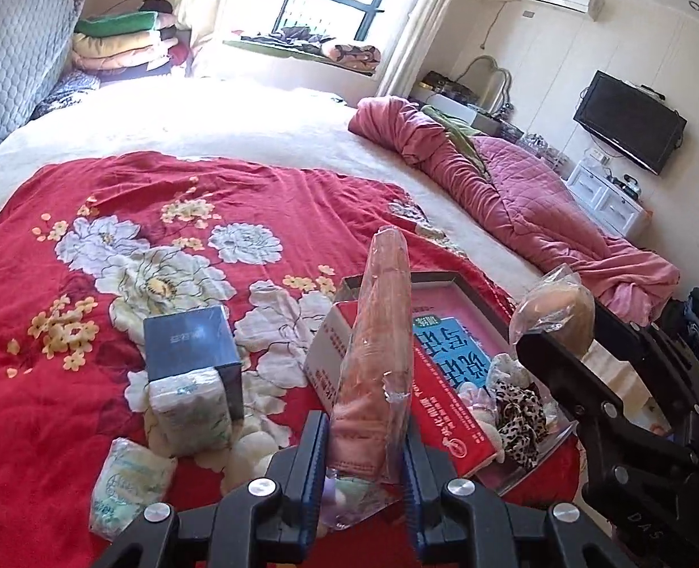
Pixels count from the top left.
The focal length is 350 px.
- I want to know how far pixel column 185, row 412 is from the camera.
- 8.1 in
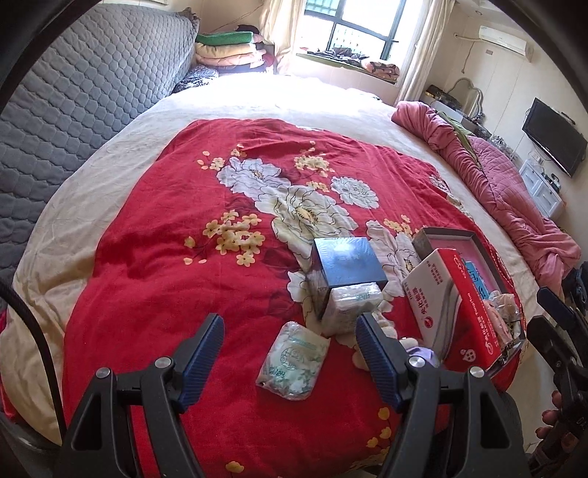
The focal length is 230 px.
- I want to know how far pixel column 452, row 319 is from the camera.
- 8.8 in
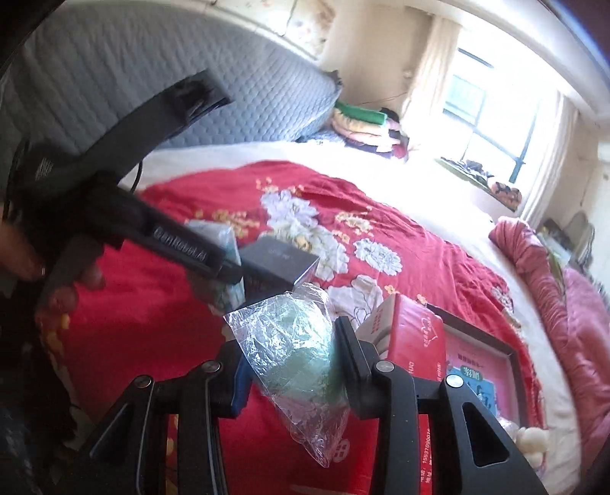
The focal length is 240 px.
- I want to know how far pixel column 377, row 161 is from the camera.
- 52.6 in
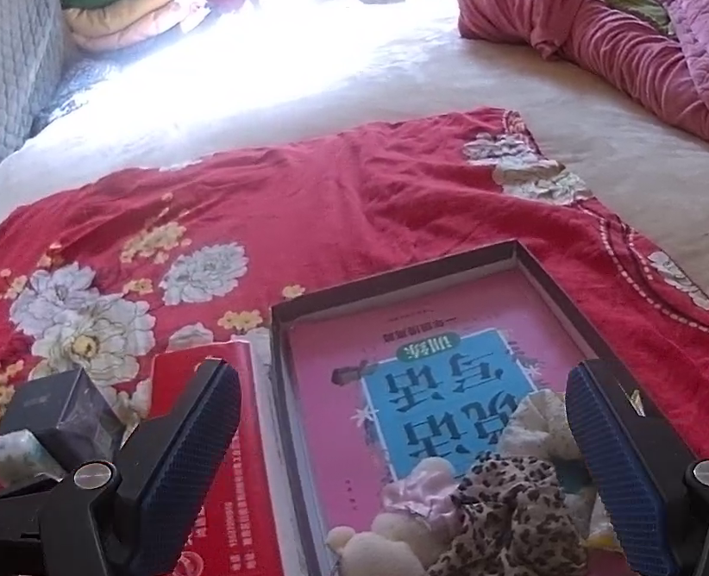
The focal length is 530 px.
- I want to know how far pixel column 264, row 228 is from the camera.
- 24.4 in
